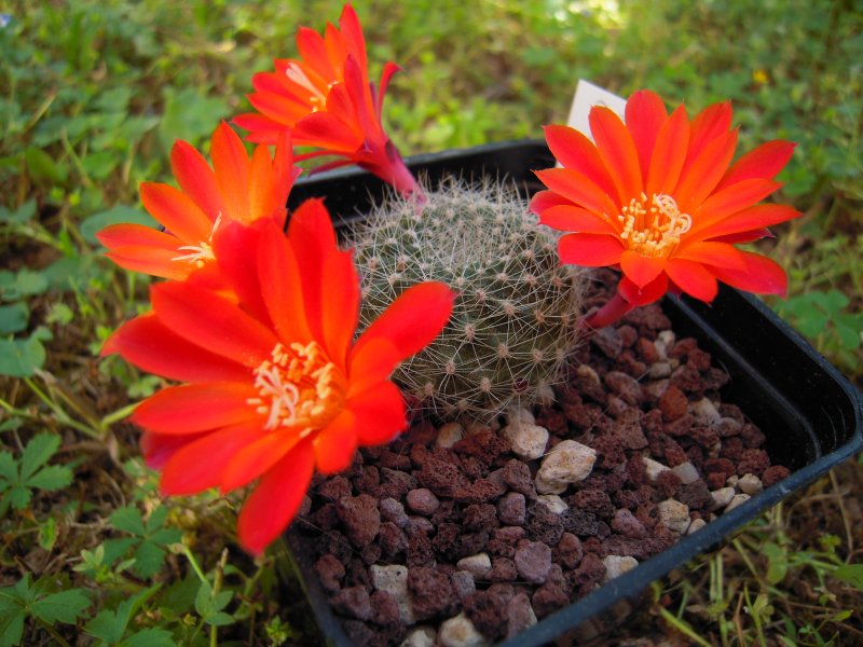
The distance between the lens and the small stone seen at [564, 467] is 19.1 cm.
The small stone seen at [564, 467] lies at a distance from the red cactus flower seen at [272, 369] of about 5.7 cm.
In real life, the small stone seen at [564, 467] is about 1.2 cm long.
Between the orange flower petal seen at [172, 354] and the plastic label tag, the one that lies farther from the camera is the plastic label tag.
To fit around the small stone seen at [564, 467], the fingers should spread 0.7 cm.
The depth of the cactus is 18.7 cm.
